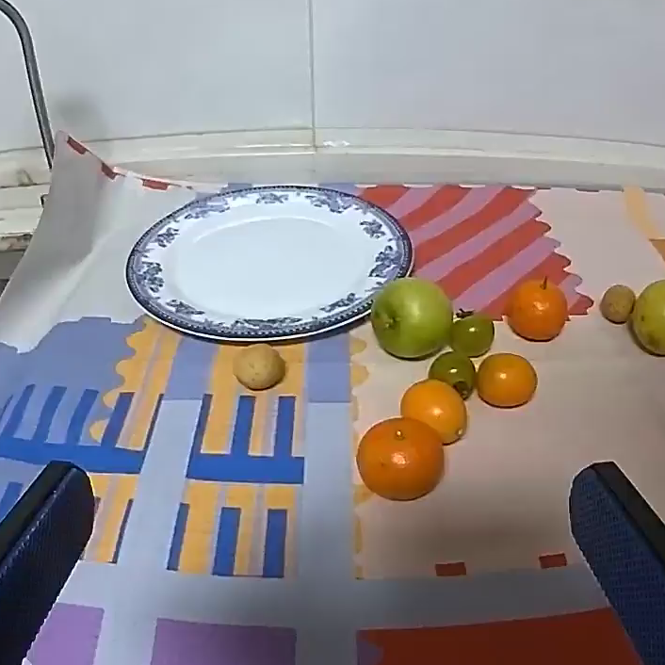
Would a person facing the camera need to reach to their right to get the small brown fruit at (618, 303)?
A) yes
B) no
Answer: B
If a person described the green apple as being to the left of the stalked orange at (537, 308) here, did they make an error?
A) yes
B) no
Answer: B
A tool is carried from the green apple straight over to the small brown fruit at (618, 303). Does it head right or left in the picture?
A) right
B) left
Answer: A
